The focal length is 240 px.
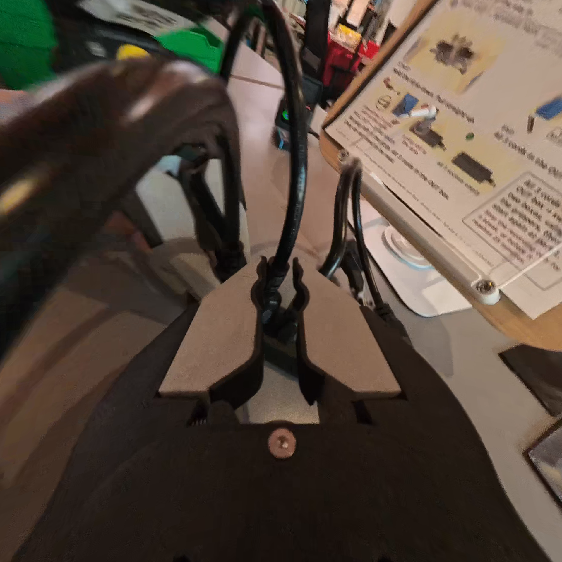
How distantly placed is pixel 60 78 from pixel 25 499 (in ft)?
0.58

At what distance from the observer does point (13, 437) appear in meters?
0.12

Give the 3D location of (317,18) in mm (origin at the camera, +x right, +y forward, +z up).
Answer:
(295, 1906, 2126)

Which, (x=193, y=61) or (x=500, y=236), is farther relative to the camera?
(x=500, y=236)

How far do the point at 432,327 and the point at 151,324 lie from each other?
301mm

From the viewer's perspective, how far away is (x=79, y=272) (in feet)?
0.61

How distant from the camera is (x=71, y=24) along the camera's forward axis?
10.4cm

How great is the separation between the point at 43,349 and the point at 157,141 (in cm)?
17.1

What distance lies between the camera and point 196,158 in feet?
0.52

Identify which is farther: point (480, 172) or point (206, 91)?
point (480, 172)

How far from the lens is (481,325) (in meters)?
0.32

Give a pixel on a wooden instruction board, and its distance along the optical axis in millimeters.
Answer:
(456, 158), 228 millimeters

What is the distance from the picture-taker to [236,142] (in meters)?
0.11

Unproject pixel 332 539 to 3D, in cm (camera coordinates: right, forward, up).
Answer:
(0.8, 3.8, -4.2)

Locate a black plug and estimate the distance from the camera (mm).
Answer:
(272, 295), 158 mm

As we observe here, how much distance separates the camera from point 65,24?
103mm

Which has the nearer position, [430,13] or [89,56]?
[89,56]

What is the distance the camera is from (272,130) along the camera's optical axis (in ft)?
1.60

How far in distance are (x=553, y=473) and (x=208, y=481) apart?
33.5cm
